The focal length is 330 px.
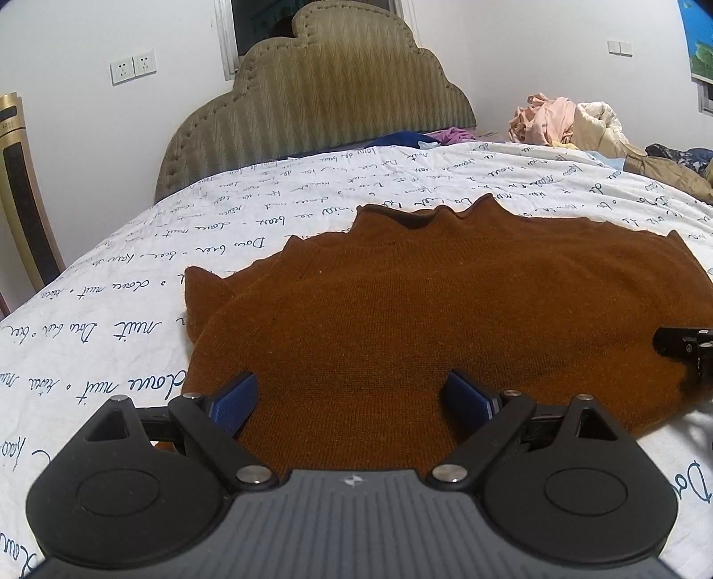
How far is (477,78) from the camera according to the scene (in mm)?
1936

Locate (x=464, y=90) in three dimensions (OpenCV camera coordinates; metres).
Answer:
(0.804, -1.463, 1.960)

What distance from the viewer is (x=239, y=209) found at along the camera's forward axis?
1.460 feet

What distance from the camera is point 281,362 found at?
0.160m

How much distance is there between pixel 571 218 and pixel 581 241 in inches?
2.66

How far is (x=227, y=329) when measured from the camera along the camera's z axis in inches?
6.75

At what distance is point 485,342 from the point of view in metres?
0.161

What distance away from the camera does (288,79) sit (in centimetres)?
115.9

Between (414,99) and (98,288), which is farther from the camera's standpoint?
(414,99)

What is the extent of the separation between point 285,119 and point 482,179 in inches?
40.21

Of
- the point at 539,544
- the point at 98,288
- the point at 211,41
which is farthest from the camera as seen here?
the point at 211,41

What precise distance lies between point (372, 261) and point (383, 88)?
63.13 inches

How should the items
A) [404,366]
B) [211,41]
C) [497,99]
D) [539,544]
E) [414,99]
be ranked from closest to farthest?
[539,544]
[404,366]
[211,41]
[414,99]
[497,99]

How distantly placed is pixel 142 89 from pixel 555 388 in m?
1.348

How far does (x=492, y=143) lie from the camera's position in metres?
0.696

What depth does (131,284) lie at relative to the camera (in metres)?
0.281

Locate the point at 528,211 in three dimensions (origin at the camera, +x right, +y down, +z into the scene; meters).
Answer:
(0.217, -0.103, 0.358)

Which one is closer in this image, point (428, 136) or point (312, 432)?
point (312, 432)

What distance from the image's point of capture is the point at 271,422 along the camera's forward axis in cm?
13.7

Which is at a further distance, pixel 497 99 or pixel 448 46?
pixel 497 99

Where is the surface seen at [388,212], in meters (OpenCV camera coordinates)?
(0.038, -0.085, 0.337)

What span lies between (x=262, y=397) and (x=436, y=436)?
0.081 meters

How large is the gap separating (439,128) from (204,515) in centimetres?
219.5
